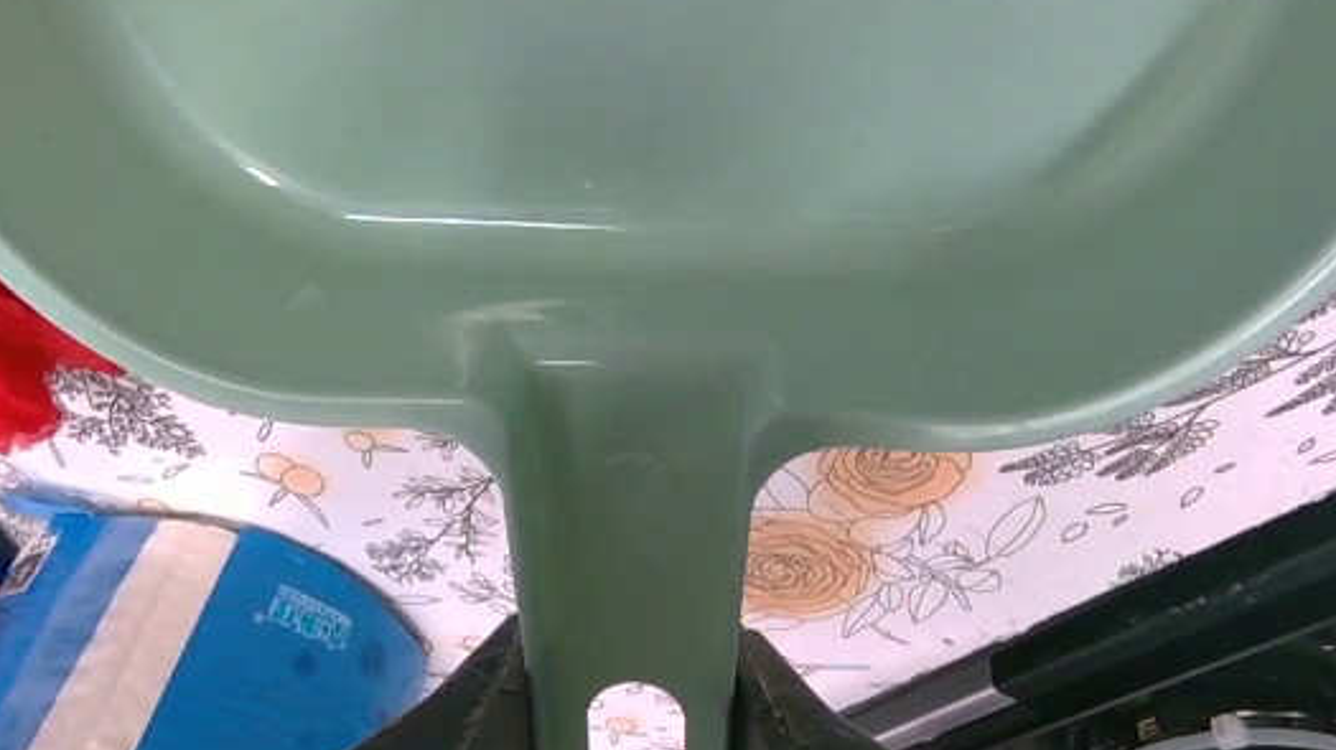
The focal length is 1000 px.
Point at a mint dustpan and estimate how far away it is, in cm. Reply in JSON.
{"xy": [657, 202], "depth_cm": 12.1}
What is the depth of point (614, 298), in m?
0.119
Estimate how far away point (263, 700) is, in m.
0.215
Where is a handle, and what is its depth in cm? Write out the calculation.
Location: (624, 474)
Endpoints: (522, 624), (736, 638)
Apparent size = sqrt((736 - 522)^2 + (638 - 624)^2) = 214 px
True size: about 2.5 cm
Depth = focal length * true size / apparent size = 1000 * 2.5 / 214 = 11.7 cm
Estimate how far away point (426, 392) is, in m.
0.103
